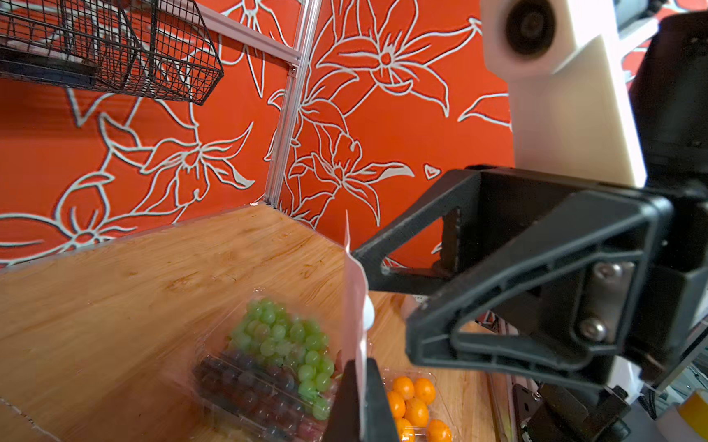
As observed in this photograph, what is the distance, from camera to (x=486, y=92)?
0.623 metres

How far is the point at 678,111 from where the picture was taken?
0.106 metres

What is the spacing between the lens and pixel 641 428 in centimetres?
50.7

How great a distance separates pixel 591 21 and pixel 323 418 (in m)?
0.354

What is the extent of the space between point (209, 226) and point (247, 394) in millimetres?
444

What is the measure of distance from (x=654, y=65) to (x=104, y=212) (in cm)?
68.6

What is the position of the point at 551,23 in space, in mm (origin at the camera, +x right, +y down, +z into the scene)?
(78, -74, 107)

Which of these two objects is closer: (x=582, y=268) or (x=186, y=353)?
(x=582, y=268)

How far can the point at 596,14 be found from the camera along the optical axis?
10.2 cm

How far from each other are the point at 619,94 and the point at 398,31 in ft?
2.230

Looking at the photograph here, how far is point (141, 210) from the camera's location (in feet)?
1.815

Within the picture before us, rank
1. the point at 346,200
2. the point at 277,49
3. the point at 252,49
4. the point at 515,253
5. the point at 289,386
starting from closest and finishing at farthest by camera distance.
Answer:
the point at 515,253 < the point at 289,386 < the point at 252,49 < the point at 277,49 < the point at 346,200

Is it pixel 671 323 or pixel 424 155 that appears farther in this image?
pixel 424 155

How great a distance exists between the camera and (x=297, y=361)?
33.0cm

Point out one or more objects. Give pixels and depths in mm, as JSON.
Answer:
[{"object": "small-orange box", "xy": [419, 408], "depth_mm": 368}, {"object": "grape box", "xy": [265, 375], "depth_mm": 308}]

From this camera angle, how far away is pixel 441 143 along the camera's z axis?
26.91 inches

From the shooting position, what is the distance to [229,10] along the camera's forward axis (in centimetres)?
54.6

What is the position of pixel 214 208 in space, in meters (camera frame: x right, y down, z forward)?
(-0.361, -0.033, 0.721)
